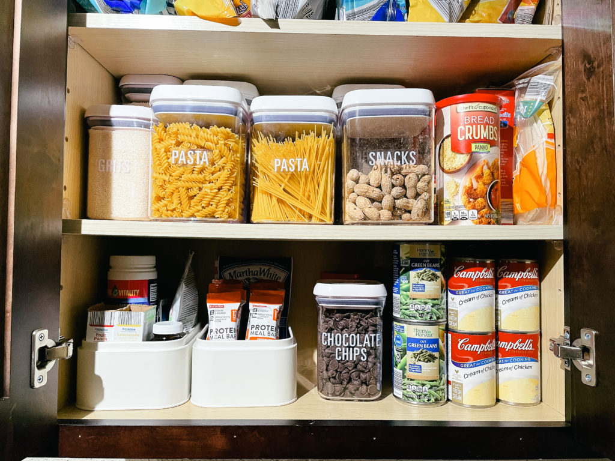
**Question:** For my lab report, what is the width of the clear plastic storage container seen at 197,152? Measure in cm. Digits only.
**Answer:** 12.8

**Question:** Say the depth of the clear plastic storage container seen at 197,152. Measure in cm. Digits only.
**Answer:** 65.3

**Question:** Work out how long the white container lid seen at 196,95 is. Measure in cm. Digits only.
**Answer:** 12.4

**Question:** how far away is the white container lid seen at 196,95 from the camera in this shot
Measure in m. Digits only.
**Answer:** 0.655

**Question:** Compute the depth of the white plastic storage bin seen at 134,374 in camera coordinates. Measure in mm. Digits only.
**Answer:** 679

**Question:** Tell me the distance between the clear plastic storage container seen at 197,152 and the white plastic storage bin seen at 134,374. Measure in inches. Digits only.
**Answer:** 12.7

